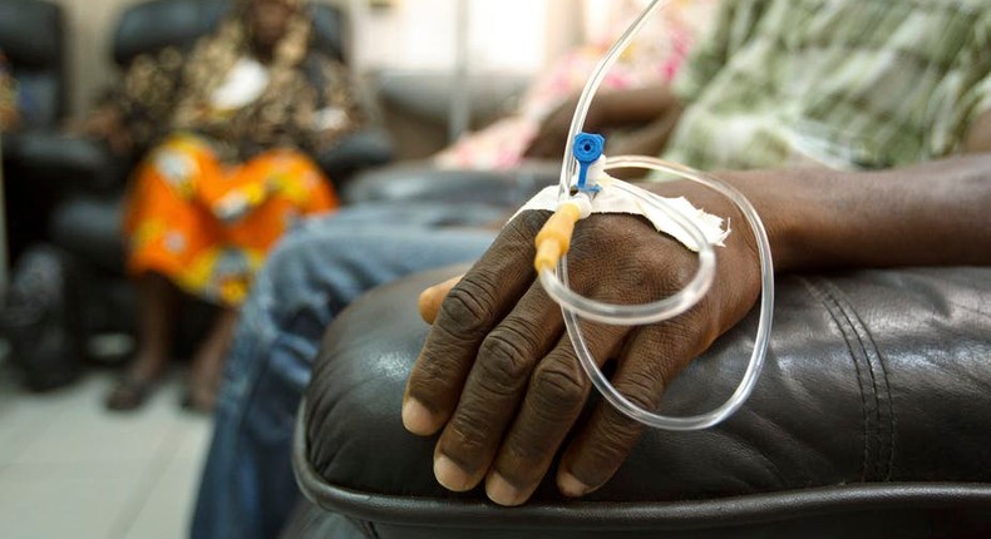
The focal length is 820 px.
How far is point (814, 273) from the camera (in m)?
0.386
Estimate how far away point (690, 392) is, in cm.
31.1
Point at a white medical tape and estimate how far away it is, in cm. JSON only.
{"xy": [640, 207], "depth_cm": 32.3}
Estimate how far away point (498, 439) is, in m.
0.300
